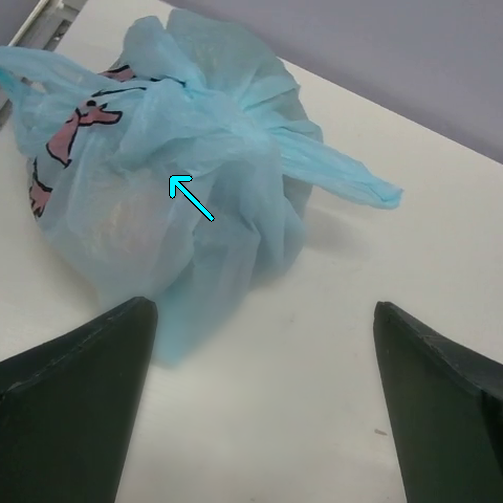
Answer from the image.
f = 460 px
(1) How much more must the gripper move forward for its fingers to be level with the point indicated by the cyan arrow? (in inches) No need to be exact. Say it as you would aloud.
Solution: five inches
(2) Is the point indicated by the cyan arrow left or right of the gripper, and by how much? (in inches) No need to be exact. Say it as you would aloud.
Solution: two inches left
